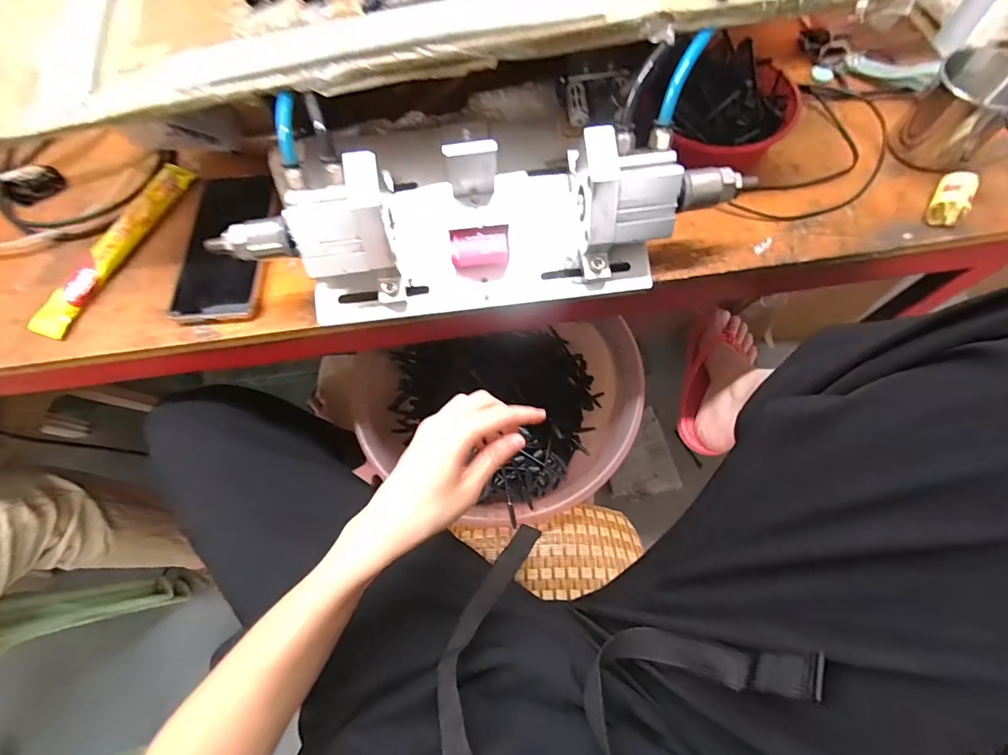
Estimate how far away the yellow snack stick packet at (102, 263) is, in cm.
41.6
